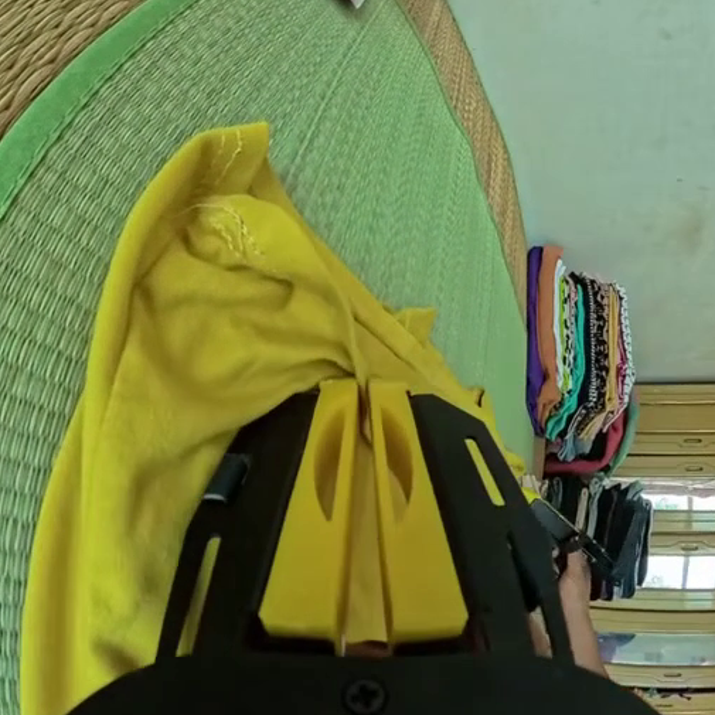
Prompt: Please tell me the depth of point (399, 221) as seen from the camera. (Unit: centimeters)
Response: 39.0 cm

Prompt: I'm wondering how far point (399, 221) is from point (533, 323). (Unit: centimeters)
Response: 97.8 cm

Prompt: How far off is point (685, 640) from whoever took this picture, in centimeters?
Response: 147.6 cm

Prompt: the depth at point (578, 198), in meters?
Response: 1.108 m

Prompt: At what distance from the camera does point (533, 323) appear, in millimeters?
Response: 1216 mm

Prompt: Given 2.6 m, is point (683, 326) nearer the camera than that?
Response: yep

